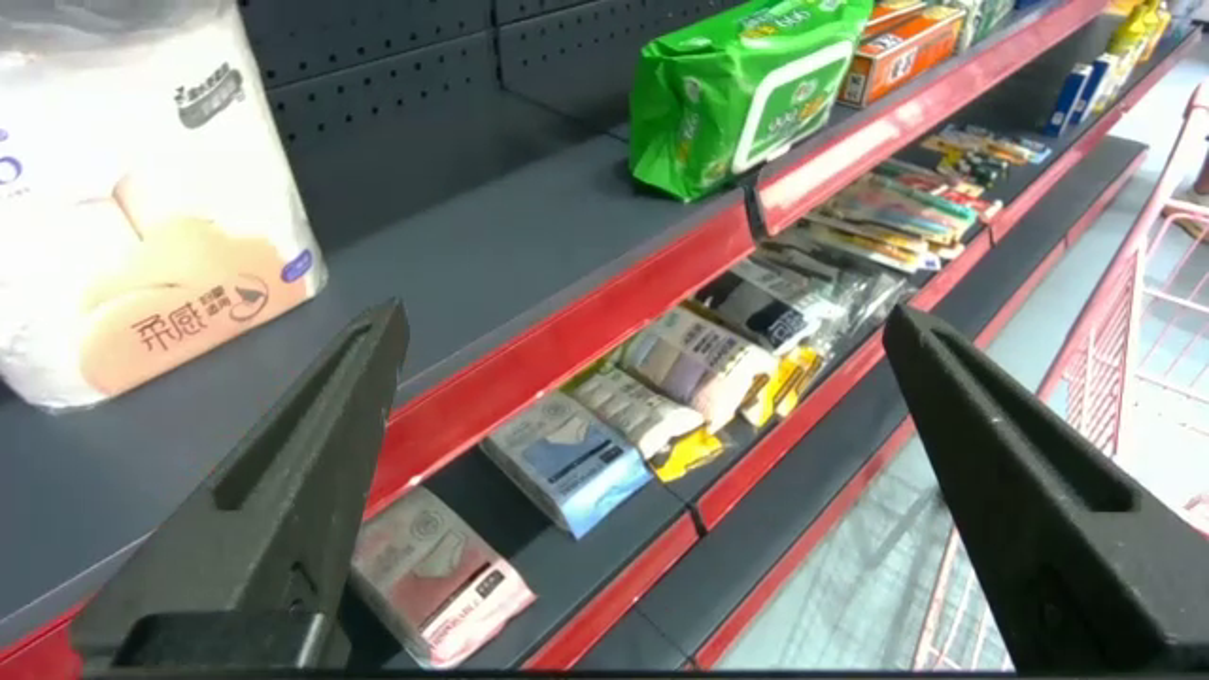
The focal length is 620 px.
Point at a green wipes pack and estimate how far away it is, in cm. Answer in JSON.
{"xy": [741, 76], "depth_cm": 36.1}
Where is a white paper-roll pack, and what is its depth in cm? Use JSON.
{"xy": [161, 252], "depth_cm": 29.2}
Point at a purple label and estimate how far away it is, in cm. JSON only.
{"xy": [291, 272], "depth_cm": 34.4}
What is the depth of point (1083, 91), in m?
1.37
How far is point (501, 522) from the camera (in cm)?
71.4
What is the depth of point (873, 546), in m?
1.20
